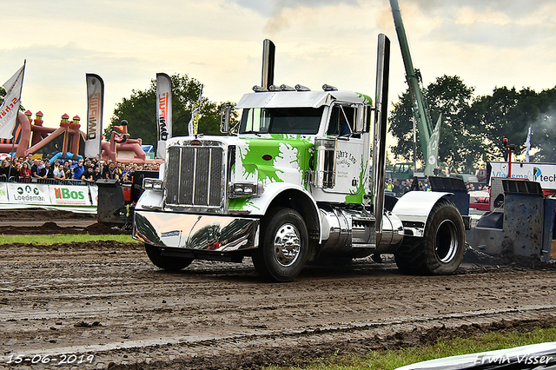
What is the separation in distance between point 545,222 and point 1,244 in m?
10.2

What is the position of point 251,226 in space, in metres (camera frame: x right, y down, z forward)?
(-0.34, 0.53, 9.23)

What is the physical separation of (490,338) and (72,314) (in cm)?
391

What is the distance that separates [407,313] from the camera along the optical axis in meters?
7.74

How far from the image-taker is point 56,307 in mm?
7141

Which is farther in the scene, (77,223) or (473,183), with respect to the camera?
(473,183)

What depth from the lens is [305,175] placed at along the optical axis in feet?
33.4

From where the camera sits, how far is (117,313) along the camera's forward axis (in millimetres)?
6918

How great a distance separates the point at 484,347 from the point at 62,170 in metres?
20.6

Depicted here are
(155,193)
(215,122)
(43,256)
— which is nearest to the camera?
(155,193)

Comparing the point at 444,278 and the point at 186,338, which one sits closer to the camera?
the point at 186,338

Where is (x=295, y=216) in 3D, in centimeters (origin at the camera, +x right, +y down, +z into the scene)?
(24, 43, 972)

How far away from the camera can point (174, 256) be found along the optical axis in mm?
10078

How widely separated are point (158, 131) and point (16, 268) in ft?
47.3

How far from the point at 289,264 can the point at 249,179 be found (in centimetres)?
129

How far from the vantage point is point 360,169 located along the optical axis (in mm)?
10898

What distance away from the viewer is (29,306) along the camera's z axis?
712cm

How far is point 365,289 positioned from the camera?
954cm

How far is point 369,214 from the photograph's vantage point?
35.8 feet

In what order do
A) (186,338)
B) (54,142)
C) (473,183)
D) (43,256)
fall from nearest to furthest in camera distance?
1. (186,338)
2. (43,256)
3. (54,142)
4. (473,183)

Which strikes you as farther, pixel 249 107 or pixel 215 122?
pixel 215 122

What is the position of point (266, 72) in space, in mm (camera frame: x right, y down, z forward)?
(-200, -1917, 12203)

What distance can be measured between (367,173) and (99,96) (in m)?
19.6
